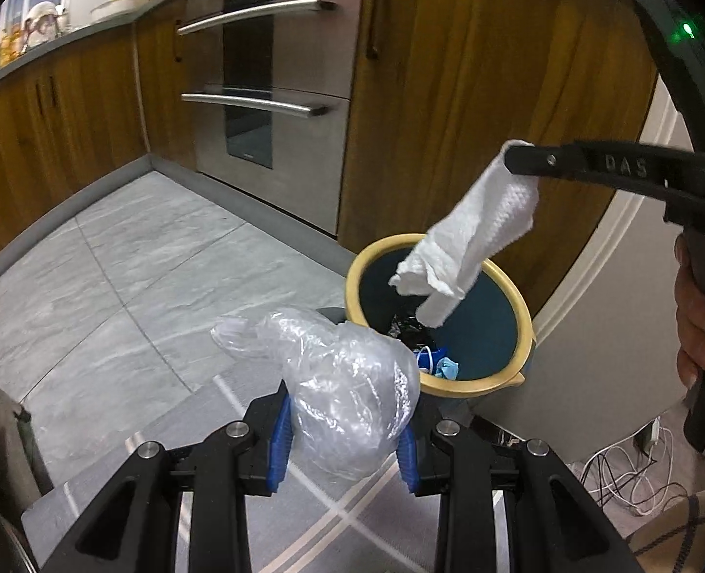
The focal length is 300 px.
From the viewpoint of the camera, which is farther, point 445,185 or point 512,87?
point 445,185

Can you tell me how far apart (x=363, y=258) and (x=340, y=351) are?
0.318m

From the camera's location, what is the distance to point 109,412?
41.5 cm

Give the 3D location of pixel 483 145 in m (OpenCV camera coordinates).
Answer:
(0.191, -0.206, 0.372)

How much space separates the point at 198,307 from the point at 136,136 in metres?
0.969

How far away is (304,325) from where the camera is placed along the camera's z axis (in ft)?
0.315

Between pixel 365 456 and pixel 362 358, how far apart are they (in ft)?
0.103

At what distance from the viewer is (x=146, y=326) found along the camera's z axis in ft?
1.872

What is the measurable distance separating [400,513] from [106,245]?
107.3 cm

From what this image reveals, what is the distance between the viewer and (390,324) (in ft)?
1.803

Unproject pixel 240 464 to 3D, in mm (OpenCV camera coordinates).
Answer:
(-28, 44, 61)

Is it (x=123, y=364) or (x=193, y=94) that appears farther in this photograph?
(x=193, y=94)

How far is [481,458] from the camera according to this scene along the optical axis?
0.196 feet

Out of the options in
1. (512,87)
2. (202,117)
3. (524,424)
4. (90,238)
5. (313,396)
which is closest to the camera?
(313,396)

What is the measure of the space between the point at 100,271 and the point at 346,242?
74.4 centimetres

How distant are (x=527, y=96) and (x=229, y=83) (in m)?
0.641

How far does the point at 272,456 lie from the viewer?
66mm

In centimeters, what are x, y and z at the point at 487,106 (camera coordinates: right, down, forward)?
(18.9, -25.3, 33.3)

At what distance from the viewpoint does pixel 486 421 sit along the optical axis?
0.520 m

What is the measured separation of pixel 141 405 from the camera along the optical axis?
0.447 metres

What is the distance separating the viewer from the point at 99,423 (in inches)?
15.47

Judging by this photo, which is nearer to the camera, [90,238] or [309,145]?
[309,145]

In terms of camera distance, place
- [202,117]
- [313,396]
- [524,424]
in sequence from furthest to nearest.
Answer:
[202,117] → [524,424] → [313,396]
